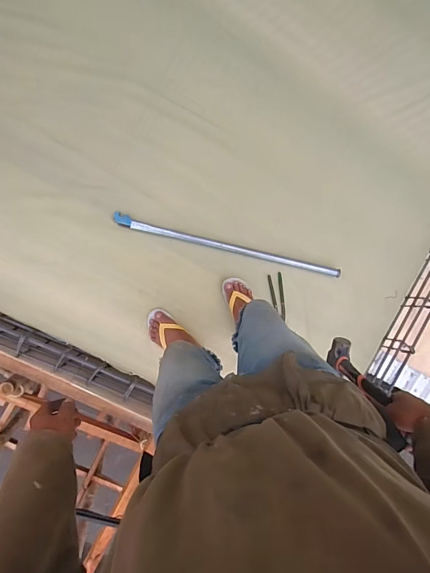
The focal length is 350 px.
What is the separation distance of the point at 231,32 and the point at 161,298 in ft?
3.377

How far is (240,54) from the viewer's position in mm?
1353

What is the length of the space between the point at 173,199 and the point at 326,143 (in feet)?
2.237

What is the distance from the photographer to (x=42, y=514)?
1.323 ft

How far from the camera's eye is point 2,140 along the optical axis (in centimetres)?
123.7

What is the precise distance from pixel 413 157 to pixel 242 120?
73.1cm

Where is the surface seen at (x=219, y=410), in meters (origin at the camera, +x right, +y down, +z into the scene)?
(0.006, 0.167, 0.474)

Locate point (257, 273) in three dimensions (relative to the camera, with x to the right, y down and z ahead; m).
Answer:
(0.166, -0.052, 1.363)

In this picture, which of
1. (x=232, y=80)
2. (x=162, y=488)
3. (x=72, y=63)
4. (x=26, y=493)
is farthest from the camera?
(x=232, y=80)

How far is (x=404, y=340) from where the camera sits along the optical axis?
147.9 centimetres

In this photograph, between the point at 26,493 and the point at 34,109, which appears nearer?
the point at 26,493

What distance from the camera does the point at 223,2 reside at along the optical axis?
4.167ft

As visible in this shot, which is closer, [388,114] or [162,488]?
[162,488]

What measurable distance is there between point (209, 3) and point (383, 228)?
110.4 centimetres

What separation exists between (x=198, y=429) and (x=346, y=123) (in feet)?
4.682

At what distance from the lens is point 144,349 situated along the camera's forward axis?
134.4cm

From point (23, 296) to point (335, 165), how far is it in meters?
1.373

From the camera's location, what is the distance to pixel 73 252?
1354 millimetres

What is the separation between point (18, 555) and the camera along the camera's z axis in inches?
13.71

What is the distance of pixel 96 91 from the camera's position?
4.215 feet

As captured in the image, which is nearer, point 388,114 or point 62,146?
point 62,146

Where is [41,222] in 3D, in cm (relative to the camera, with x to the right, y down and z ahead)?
(-64.9, -23.9, 131.7)

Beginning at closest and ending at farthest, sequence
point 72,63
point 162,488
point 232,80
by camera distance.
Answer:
point 162,488 < point 72,63 < point 232,80
